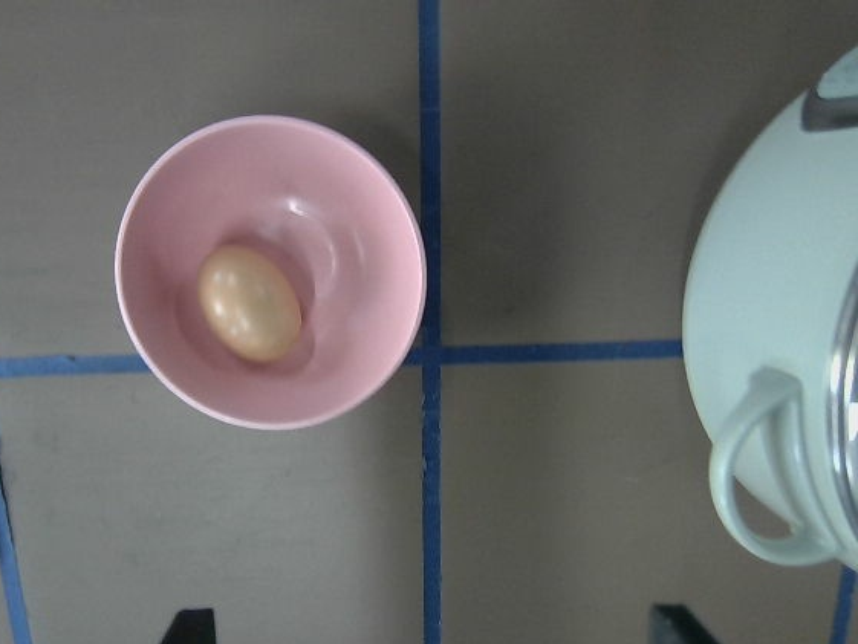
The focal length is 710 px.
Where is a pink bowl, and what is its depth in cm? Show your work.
Position in the image: (282, 184)
Edge pixels: (269, 117), (269, 427)
Size in the image = 427 - 117 = 310 px
Physical size ≈ 13.4 cm
Distance = focal length · physical size / size in the image = 710 · 13.4 / 310 = 30.7 cm
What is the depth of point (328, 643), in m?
0.41
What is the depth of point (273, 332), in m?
0.34
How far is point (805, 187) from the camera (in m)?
0.27
